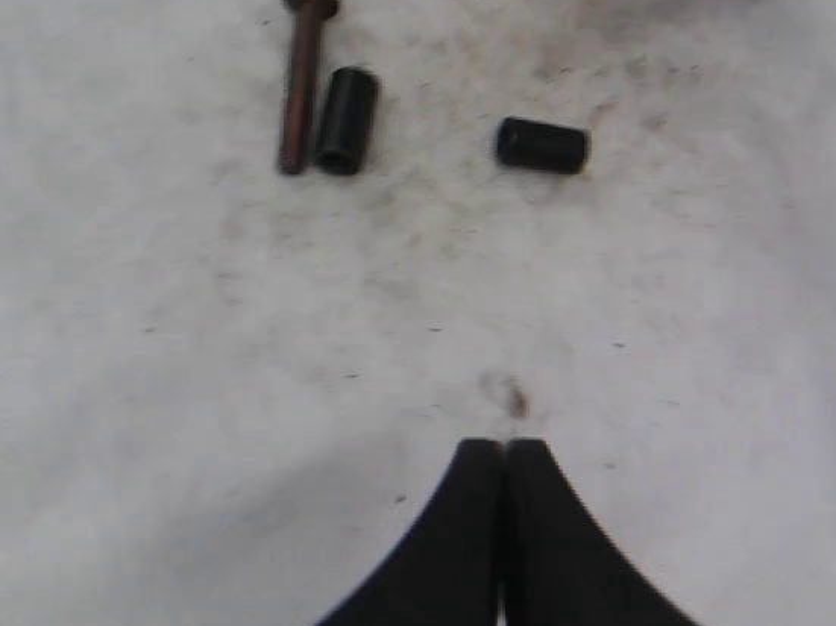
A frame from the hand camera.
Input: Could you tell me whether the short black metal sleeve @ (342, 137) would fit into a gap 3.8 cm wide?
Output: yes
